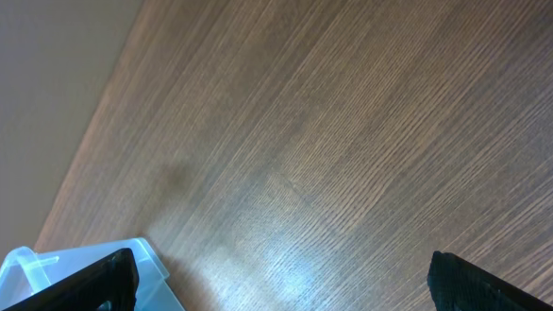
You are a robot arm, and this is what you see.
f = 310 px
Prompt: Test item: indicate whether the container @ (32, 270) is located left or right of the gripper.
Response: left

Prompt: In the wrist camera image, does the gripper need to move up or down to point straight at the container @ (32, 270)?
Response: down

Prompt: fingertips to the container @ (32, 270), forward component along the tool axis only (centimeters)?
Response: 13.7cm

